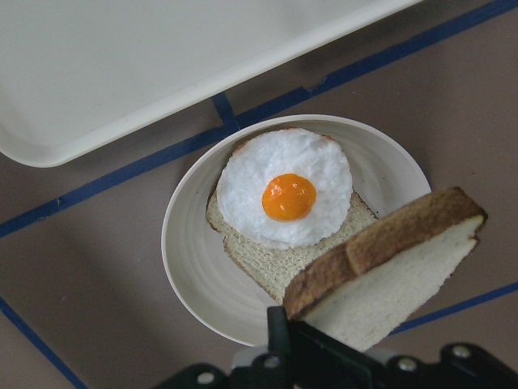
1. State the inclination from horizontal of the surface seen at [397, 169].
46 degrees
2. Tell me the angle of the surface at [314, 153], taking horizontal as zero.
7 degrees
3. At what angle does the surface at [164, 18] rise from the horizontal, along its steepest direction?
1 degree
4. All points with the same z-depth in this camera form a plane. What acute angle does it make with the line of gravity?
65 degrees
